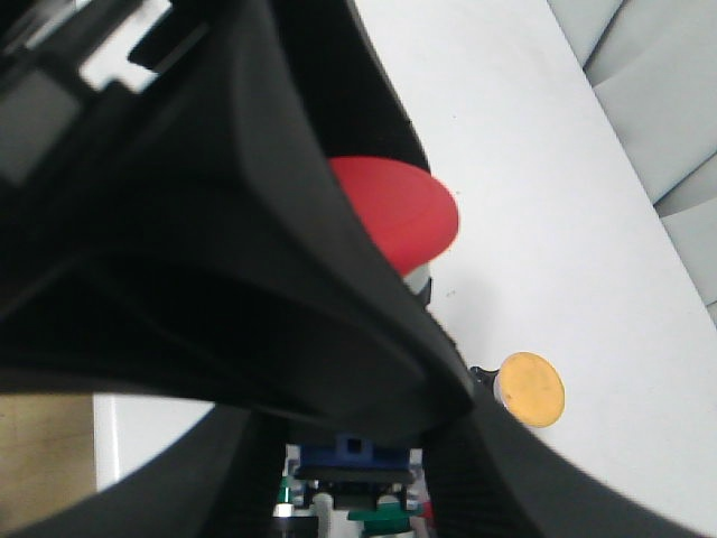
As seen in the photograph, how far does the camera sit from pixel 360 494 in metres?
0.117

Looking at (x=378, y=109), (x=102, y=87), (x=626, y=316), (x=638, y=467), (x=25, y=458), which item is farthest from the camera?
(x=25, y=458)

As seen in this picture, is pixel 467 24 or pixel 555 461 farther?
pixel 467 24

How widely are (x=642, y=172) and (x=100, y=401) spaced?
542mm

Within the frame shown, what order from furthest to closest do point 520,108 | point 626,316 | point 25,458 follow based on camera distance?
point 25,458 → point 520,108 → point 626,316

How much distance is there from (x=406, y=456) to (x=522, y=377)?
207mm

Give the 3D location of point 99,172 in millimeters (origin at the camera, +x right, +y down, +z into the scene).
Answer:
(-21, -7, 45)

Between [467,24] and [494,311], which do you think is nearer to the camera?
[494,311]

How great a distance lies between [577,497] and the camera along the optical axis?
65 millimetres

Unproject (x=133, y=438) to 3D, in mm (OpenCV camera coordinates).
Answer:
(-108, 89, 272)

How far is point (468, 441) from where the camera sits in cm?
8.0

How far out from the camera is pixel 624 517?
6.1cm

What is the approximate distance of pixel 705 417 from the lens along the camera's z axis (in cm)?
42.6

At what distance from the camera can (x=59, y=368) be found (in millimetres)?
47

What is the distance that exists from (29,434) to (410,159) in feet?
3.380

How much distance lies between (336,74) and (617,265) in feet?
1.359

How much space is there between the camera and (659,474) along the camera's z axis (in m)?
0.388

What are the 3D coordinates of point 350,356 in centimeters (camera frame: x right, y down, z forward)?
(-0.1, 1.1, 6.3)

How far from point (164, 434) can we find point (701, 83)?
531 millimetres

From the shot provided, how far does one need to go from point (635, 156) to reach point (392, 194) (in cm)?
55.4

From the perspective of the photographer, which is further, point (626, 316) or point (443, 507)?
point (626, 316)

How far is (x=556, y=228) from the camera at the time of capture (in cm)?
45.6

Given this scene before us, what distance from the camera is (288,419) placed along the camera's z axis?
4.08 inches
